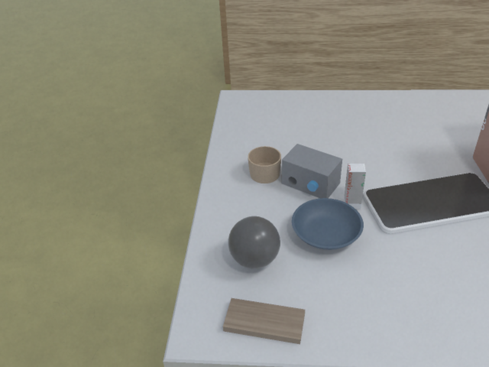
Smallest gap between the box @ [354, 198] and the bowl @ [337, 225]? 0.7 cm
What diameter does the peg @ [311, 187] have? 1.3 cm
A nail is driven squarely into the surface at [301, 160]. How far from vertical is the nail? 0 degrees
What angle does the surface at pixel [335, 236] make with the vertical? 90 degrees
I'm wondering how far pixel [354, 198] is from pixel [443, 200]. 10.9 cm
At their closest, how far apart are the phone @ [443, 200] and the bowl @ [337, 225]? 2.6 cm
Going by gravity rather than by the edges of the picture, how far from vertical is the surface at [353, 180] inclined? 0 degrees
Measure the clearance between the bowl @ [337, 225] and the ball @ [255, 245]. 2.4 cm
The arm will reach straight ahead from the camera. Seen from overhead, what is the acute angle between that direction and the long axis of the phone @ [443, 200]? 81 degrees
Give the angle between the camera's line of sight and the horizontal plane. 40 degrees
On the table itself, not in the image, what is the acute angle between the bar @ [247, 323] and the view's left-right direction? 13 degrees
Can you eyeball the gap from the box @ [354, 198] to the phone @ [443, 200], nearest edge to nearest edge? 0.7 cm
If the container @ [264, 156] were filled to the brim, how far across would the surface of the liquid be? 4.1 cm
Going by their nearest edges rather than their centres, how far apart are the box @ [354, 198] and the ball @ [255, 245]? 10.8 cm
